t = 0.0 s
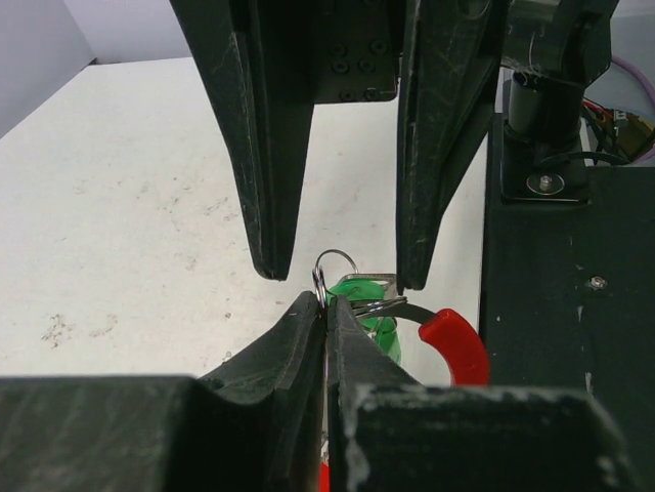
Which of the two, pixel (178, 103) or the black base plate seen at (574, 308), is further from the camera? Pixel (178, 103) is further.
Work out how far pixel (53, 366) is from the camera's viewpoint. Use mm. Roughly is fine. Close to 362 millimeters.
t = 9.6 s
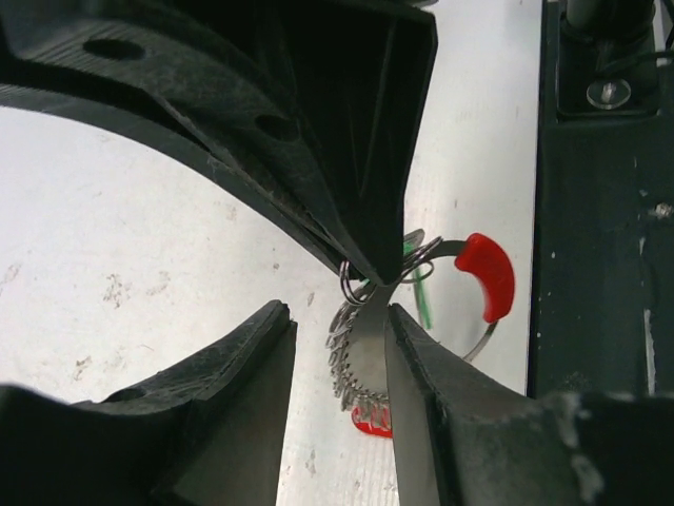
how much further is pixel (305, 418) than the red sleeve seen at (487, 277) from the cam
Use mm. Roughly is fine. Looks like 127 millimeters.
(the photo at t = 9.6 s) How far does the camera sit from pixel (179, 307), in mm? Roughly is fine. 384 millimeters.
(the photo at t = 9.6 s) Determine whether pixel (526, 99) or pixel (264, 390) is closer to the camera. Closer: pixel (264, 390)
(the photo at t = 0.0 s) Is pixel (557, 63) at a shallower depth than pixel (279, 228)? No.
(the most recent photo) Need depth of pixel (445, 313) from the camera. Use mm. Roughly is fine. That's 311 millimeters.
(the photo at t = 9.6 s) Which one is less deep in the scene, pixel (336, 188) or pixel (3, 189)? The closer one is pixel (336, 188).
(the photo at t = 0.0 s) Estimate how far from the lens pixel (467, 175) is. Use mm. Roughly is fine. Around 415 millimeters.
